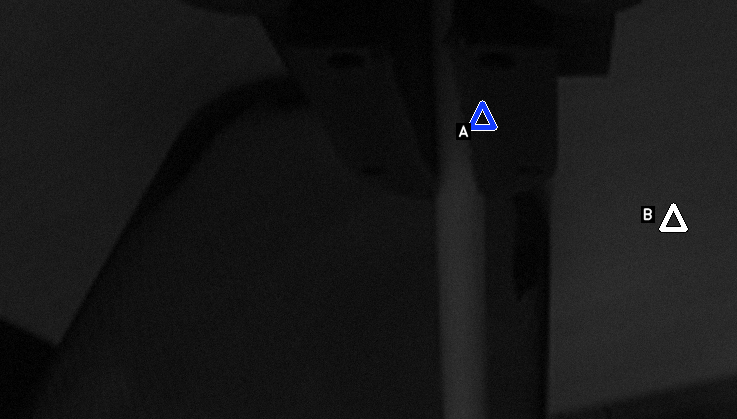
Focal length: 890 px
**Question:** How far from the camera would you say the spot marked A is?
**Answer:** Approximately 8.9cm

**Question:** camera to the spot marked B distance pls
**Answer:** Approximately 41.4cm

